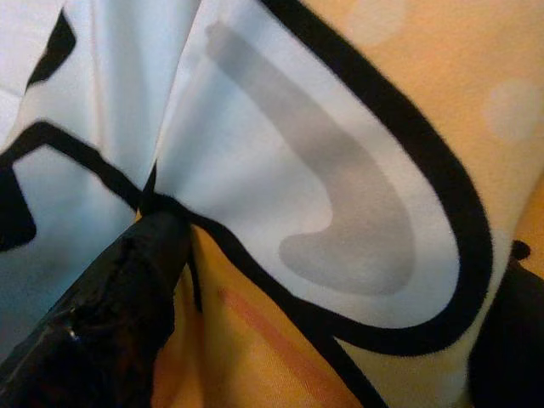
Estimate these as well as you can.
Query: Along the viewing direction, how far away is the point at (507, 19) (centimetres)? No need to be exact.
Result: About 6 cm
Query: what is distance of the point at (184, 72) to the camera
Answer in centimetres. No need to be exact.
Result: About 8 cm
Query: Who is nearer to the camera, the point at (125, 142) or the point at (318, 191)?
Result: The point at (318, 191)
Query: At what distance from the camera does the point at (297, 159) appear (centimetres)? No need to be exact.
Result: About 7 cm
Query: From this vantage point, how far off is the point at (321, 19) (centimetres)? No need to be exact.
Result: About 6 cm
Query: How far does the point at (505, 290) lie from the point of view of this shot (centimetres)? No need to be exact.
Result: About 6 cm
